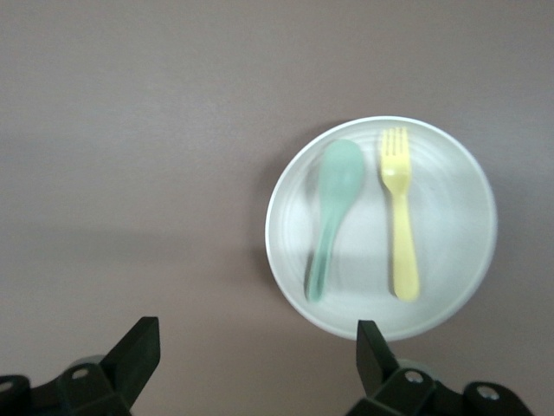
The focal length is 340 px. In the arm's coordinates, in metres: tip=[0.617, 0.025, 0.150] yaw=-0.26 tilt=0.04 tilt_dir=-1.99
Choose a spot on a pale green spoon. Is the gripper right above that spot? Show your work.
Pale green spoon: pixel (341, 169)
Going straight down, the gripper lands at: (269, 261)
Gap right in the image ≈ 0.064 m
Gap up in the image ≈ 0.080 m
Image right, in the arm's axes = (cos(yaw), sin(yaw)) = (cos(-0.26), sin(-0.26)) = (0.966, -0.257)
Image up, in the arm's axes = (-sin(yaw), cos(yaw)) = (0.257, 0.966)
Move = gap right × image right + gap up × image up = 0.064 × (0.966, -0.257) + 0.080 × (0.257, 0.966) = (0.082, 0.061) m
New position = tip + move = (0.617, 0.025) + (0.082, 0.061) = (0.699, 0.086) m
Length of the move = √(0.082² + 0.061²) = 0.102 m
Lined up (within 0.02 m)? 0.102 ≥ 0.02, so no
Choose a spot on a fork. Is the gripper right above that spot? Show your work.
Fork: pixel (395, 164)
Going straight down, the gripper lands at: (269, 261)
Gap right in the image ≈ 0.114 m
Gap up in the image ≈ 0.084 m
Image right, in the arm's axes = (cos(yaw), sin(yaw)) = (cos(-0.26), sin(-0.26)) = (0.966, -0.257)
Image up, in the arm's axes = (-sin(yaw), cos(yaw)) = (0.257, 0.966)
Move = gap right × image right + gap up × image up = 0.114 × (0.966, -0.257) + 0.084 × (0.257, 0.966) = (0.132, 0.052) m
New position = tip + move = (0.617, 0.025) + (0.132, 0.052) = (0.749, 0.077) m
Length of the move = √(0.132² + 0.052²) = 0.142 m
Lined up (within 0.02 m)? 0.142 ≥ 0.02, so no
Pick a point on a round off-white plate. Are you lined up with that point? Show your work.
Round off-white plate: pixel (453, 208)
Going straight down, the gripper lands at: (269, 261)
Gap right in the image ≈ 0.173 m
Gap up in the image ≈ 0.043 m
Image right, in the arm's axes = (cos(yaw), sin(yaw)) = (cos(-0.26), sin(-0.26)) = (0.966, -0.257)
Image up, in the arm's axes = (-sin(yaw), cos(yaw)) = (0.257, 0.966)
Move = gap right × image right + gap up × image up = 0.173 × (0.966, -0.257) + 0.043 × (0.257, 0.966) = (0.178, -0.003) m
New position = tip + move = (0.617, 0.025) + (0.178, -0.003) = (0.795, 0.022) m
Length of the move = √(0.178² + (-0.003)²) = 0.178 m
Lined up (within 0.02 m)? 0.178 ≥ 0.02, so no
